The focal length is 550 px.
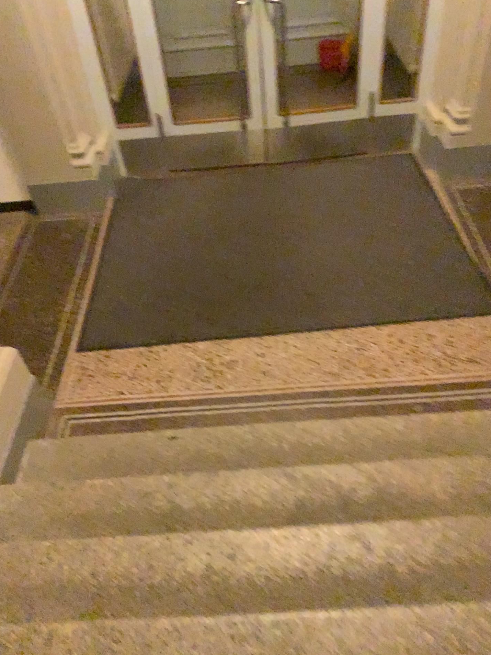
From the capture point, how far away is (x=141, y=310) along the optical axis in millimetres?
3472

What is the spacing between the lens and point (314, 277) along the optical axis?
3.54 m

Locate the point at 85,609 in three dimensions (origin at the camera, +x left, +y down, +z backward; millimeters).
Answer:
(505, 888, -1732)

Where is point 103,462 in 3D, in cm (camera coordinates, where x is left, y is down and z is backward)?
(65, 61, -249)

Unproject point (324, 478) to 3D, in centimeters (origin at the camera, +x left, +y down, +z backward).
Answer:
(-32, 61, -223)

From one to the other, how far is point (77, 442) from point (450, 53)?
366cm

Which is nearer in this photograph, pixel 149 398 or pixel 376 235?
pixel 149 398

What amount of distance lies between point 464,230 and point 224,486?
2554mm

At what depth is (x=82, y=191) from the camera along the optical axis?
14.0ft

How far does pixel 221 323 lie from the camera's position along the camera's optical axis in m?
3.32

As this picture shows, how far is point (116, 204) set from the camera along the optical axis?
4466 millimetres

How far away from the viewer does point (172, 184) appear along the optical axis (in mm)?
4595

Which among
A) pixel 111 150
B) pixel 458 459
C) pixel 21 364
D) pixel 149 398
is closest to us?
pixel 458 459

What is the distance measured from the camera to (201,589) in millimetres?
1768

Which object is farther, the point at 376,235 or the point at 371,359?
the point at 376,235

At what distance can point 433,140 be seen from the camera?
4.27 m

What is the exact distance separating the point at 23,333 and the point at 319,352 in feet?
5.97

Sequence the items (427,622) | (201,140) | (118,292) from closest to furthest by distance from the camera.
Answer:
(427,622) < (118,292) < (201,140)

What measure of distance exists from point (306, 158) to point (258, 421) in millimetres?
2710

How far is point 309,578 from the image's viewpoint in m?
1.76

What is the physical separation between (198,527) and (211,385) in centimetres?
104

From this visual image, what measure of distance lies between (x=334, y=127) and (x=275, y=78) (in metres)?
0.61

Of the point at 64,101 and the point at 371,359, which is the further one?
the point at 64,101
